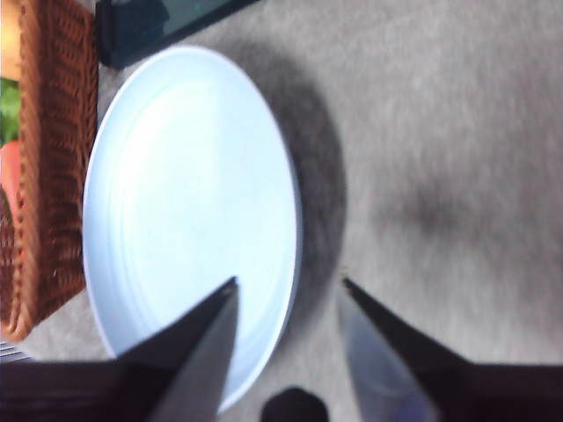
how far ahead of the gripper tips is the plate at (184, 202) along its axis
Approximately 0.133 m.

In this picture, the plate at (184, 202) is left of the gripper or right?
Left.

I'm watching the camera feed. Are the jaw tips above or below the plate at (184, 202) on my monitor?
Below.

